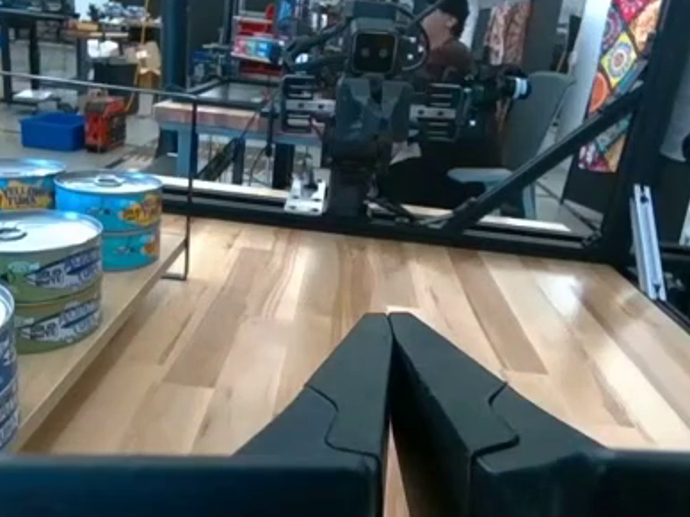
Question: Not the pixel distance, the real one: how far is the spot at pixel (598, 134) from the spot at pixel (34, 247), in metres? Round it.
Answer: ~0.64 m

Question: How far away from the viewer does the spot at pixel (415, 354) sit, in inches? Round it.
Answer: ~3 in

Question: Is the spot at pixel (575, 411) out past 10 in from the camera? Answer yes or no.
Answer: yes

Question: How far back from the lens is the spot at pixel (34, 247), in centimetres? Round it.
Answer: ~33 cm

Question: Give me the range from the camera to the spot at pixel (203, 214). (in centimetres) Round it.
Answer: ~76 cm

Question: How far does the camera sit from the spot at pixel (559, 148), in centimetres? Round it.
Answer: ~73 cm

